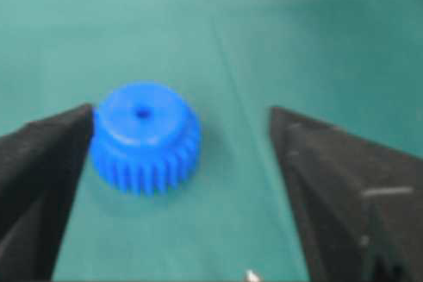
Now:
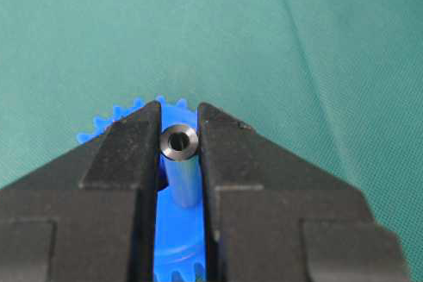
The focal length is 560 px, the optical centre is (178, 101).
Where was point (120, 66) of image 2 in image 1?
[123, 85]
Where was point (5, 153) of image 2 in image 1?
hidden
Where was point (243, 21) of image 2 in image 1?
[197, 63]
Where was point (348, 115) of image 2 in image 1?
[257, 109]
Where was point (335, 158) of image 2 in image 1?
[249, 129]
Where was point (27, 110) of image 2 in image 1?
[68, 105]
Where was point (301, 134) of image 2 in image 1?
[230, 118]
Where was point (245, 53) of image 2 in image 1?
[198, 79]
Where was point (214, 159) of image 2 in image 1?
on the gripper
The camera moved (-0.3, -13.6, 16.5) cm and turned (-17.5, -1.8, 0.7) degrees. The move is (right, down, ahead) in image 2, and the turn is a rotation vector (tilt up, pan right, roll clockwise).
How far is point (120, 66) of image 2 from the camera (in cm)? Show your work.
Match in image 1: (123, 85)
Lens distortion: small
With the camera's turn undone = (123, 85) rotated by (17.5, 1.8, -0.7) degrees = (137, -92)
Shift in y = -92 - 66 = -158 px
Pixels from centre = -92 - 101 = -193 px
Depth = (focal length * move down - pixels from centre * move ahead) / shift = (560 * (-13.6) - (-193) * 16.5) / (-158) = (-7616 - (-3184.5)) / (-158) = -4431.5 / (-158) = 28.0 cm
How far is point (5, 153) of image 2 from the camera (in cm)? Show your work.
Match in image 1: hidden, so can't triangulate
Estimated depth ≈ 26.0 cm
